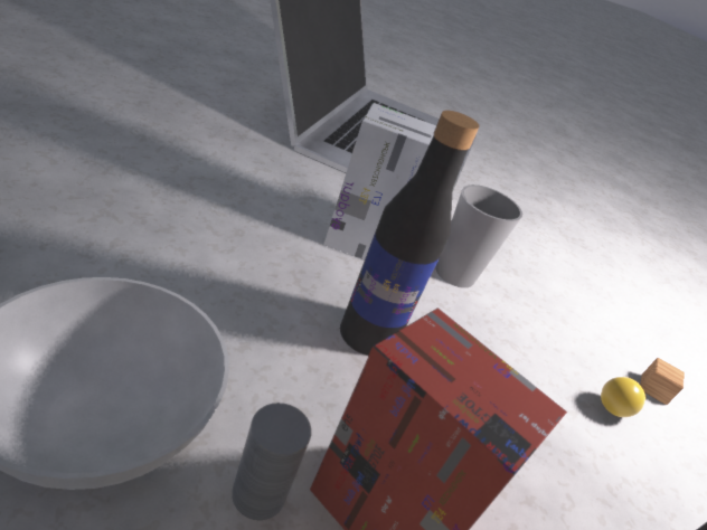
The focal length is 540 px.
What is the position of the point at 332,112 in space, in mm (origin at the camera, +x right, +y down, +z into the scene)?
(-35, -261, 920)

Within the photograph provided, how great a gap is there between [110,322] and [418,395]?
10.25 inches

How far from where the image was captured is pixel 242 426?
41.3 centimetres

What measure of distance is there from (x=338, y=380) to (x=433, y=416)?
202 millimetres

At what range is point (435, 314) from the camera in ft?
1.105

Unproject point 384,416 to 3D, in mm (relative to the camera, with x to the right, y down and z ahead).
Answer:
(18, 87, 310)

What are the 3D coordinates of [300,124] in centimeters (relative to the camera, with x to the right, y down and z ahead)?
(-7.9, -20.9, 80.1)

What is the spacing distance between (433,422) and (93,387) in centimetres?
26.1

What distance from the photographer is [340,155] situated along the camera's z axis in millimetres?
807

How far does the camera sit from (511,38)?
6.842 feet

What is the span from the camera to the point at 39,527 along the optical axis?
32.0cm

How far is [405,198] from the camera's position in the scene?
0.431m

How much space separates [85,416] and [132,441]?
3.9 centimetres

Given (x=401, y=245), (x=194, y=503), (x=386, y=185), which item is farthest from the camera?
(x=386, y=185)

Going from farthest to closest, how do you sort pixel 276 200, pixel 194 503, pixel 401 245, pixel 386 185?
pixel 276 200 > pixel 386 185 > pixel 401 245 > pixel 194 503

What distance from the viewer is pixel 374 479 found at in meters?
0.333

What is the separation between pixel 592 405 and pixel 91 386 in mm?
464

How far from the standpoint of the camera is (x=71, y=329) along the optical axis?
1.327 feet

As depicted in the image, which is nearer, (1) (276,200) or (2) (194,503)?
(2) (194,503)

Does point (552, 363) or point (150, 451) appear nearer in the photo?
point (150, 451)

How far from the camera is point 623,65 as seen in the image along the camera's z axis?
235.5 centimetres

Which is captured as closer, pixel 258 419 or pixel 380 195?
pixel 258 419

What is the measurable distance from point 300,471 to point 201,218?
0.321 meters
